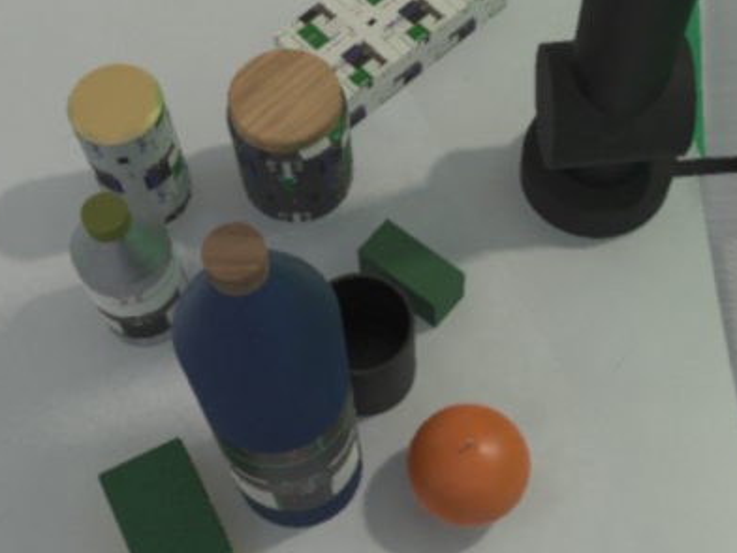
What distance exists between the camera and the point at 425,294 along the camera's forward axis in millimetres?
848

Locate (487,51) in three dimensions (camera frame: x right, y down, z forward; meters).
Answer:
(0.094, -0.177, 0.985)

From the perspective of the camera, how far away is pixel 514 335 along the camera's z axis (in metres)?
0.87

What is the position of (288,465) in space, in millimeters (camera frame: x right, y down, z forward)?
(-46, 109, 694)

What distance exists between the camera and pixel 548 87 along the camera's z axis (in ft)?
2.69

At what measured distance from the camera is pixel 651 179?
0.88 meters

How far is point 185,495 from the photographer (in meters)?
0.79

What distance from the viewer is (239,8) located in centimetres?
101.6

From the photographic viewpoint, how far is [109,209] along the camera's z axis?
0.77 m

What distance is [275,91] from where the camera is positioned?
844mm
